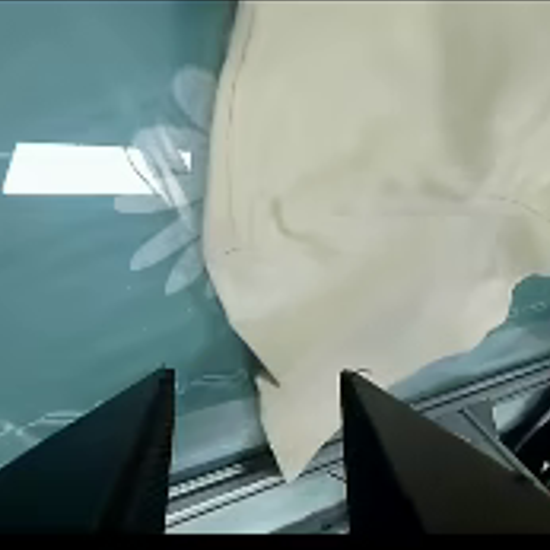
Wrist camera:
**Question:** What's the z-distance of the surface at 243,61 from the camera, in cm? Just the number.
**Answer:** 22

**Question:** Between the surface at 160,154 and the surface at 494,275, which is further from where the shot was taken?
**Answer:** surface at 494,275

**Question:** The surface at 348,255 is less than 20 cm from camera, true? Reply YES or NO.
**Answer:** NO.

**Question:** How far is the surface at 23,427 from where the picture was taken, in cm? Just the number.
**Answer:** 27

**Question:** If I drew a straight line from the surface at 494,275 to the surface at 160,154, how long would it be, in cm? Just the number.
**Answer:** 26

